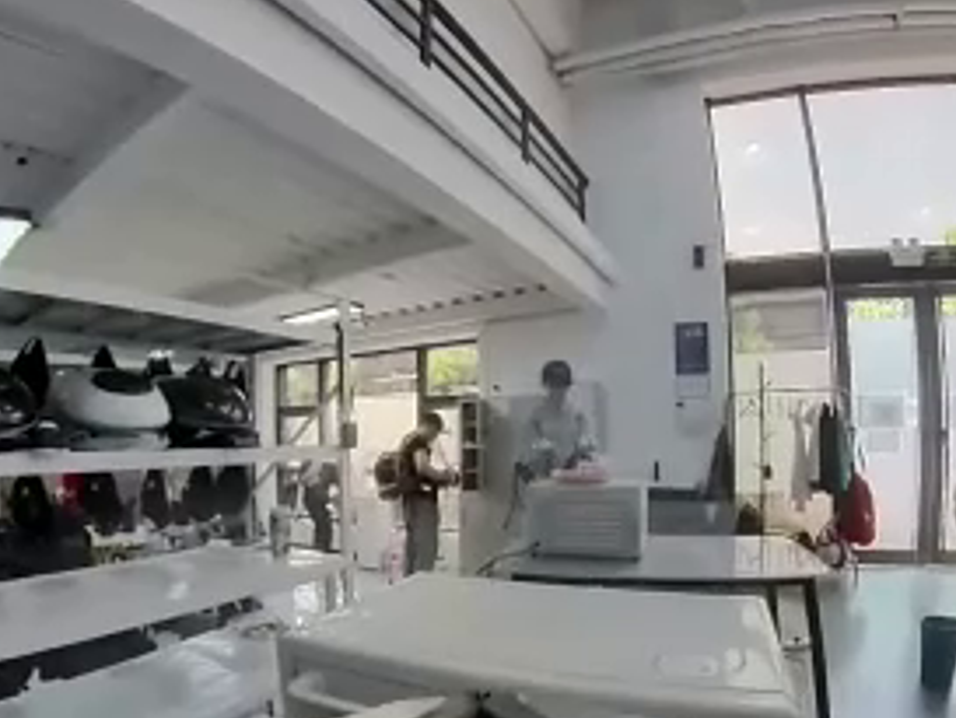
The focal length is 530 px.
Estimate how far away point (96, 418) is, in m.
1.226
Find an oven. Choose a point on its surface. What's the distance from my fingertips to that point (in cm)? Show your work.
Where the fingertips would meet: at (456, 689), depth ≈ 10.7 cm
Oven: at (586, 520), depth ≈ 191.4 cm
Forward = object depth − fingertip depth = 191.4 − 10.7 = 180.7 cm
Right of the fingertips ≈ 36.8 cm
Down from the fingertips ≈ 23.8 cm
Straight-line distance = √(forward² + right² + down²) = √(180.7² + 36.8² + 23.8²) = 185.9 cm
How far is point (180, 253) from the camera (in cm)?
347.0
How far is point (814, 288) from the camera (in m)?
4.096
